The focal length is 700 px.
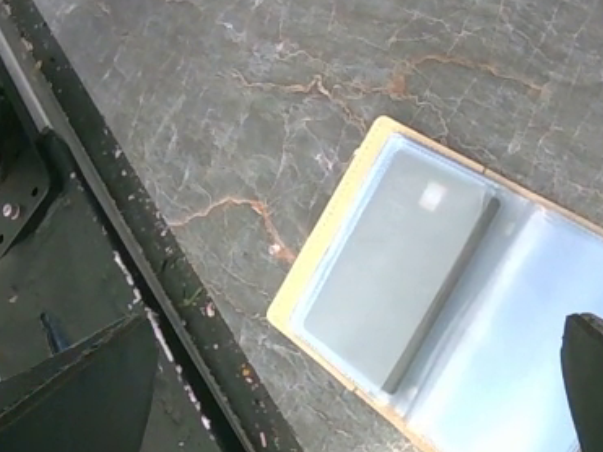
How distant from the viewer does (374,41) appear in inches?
12.68

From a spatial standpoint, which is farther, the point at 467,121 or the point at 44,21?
the point at 44,21

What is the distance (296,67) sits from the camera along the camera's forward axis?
349mm

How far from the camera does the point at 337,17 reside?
0.340 metres

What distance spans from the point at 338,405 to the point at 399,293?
0.184ft

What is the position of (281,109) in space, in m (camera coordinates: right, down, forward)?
(-0.009, -0.057, 0.348)

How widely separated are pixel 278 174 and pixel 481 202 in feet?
0.375

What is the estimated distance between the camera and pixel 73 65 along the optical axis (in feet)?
1.545

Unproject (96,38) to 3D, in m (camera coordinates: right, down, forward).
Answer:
(-0.129, -0.119, 0.463)

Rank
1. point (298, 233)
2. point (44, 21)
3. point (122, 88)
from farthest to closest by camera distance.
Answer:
1. point (44, 21)
2. point (122, 88)
3. point (298, 233)

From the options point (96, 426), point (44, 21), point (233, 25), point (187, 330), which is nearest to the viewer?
point (96, 426)

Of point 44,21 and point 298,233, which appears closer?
point 298,233

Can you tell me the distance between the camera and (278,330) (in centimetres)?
31.8

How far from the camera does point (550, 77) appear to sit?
0.265 meters

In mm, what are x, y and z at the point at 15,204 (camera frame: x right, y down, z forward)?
(-176, -13, 452)

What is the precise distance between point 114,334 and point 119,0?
14.69 inches

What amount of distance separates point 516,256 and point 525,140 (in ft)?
0.157

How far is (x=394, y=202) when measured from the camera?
28.3 centimetres

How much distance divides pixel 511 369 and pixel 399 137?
106 millimetres

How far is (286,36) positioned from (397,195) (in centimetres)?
12.1

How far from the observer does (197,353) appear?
351mm

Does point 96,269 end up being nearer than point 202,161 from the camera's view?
No

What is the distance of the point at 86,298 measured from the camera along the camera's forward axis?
1.323ft
